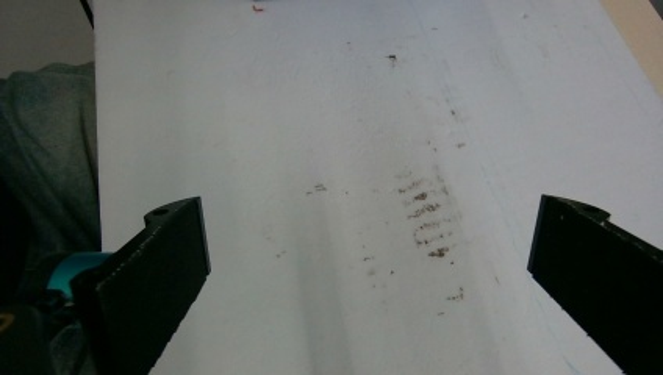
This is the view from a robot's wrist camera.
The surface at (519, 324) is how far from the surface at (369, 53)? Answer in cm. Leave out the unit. 25.3
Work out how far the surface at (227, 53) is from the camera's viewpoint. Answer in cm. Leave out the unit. 29.9
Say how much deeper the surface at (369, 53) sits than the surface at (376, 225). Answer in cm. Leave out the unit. 5.1
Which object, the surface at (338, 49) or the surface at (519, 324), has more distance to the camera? surface at (338, 49)
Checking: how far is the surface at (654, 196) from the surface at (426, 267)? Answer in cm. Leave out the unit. 21.5
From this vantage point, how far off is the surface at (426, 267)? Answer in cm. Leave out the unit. 25.2
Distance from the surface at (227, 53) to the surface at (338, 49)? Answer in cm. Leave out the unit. 9.9
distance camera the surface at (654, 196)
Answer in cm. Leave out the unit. 28.7
